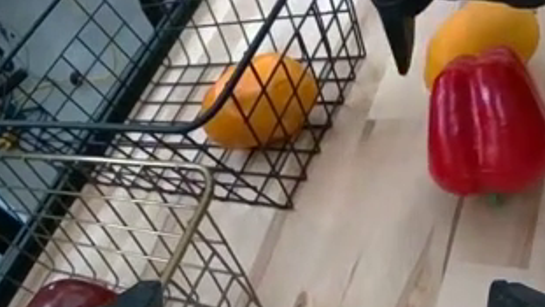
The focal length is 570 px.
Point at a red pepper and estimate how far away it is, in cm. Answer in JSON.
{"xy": [491, 135], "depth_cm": 30.1}
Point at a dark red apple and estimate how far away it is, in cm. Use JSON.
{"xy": [67, 299], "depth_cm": 35.2}
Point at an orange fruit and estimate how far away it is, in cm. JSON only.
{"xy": [277, 93], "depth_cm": 41.1}
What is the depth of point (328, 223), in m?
0.384
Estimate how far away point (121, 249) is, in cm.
46.4
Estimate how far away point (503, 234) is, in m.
0.323
